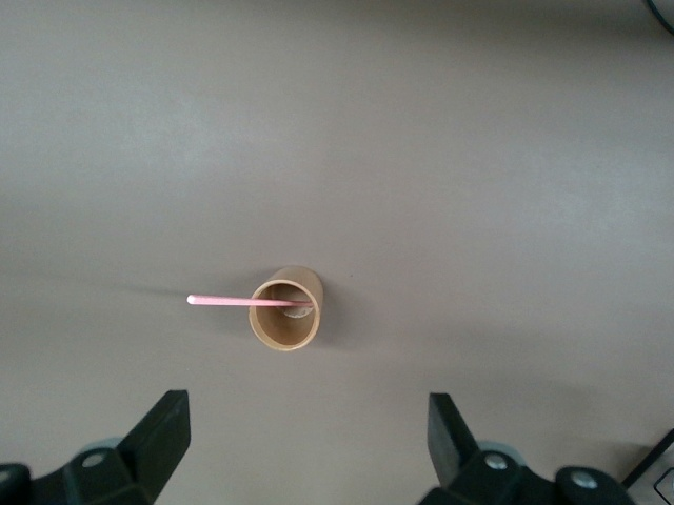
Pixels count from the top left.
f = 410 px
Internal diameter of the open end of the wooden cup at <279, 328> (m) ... 0.073
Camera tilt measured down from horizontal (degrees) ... 83
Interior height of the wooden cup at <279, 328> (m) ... 0.115
